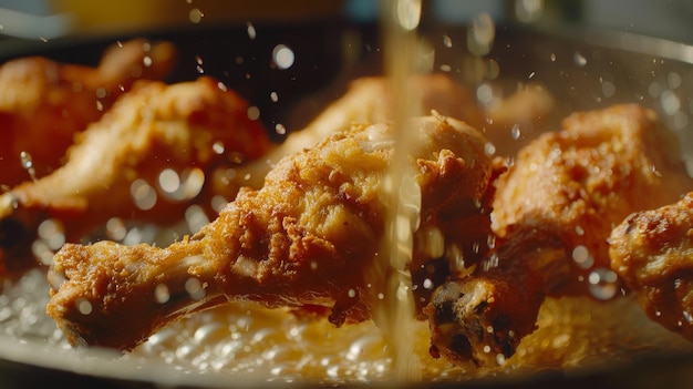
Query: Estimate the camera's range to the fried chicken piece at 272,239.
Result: I'd say 32.3 cm.
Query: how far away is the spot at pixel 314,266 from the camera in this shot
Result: It's roughly 32.1 cm from the lens.
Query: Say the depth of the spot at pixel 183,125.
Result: It's about 42.4 cm away.
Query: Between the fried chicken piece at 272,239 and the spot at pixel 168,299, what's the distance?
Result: Estimated: 3.4 cm.
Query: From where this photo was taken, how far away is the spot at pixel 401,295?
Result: Close to 33.4 cm.
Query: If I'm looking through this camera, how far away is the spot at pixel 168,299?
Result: Its depth is about 32.9 cm.
